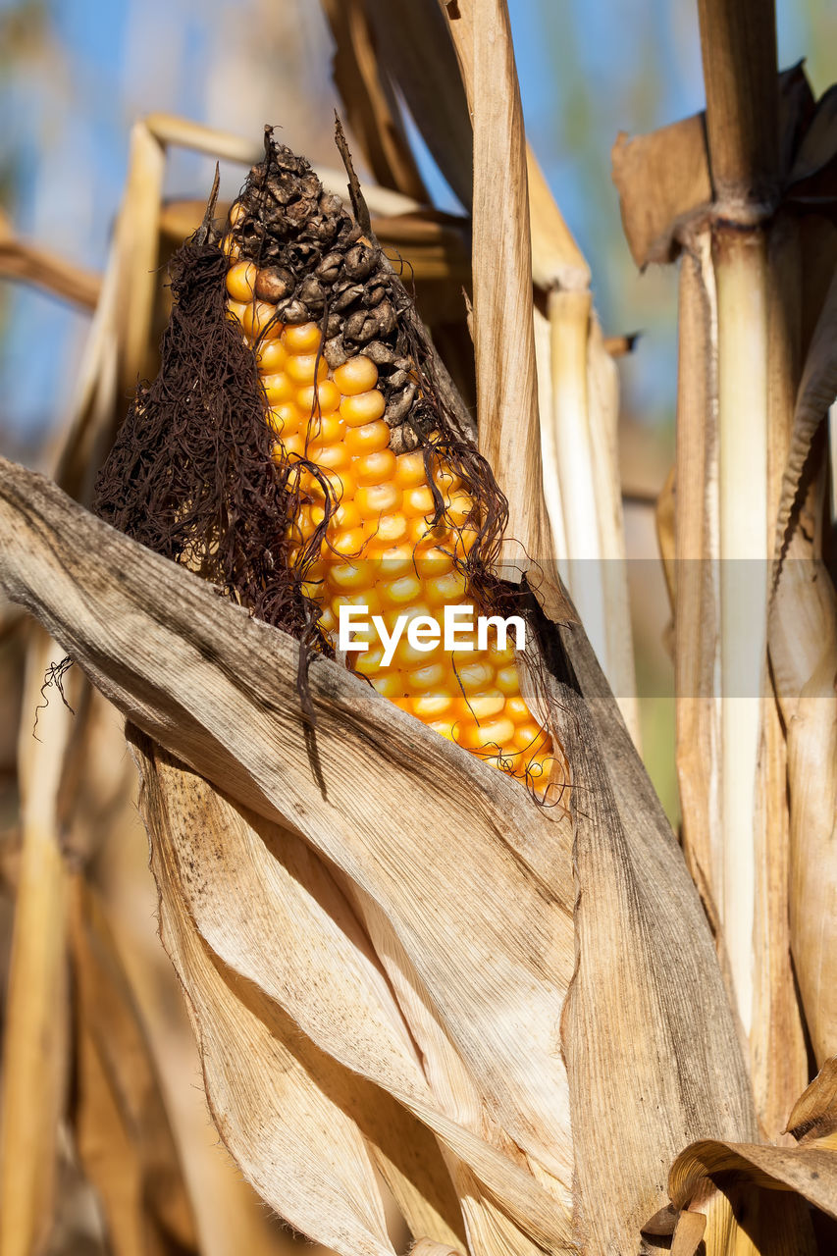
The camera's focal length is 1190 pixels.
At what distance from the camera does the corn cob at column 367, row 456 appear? About 24.7 cm from the camera.
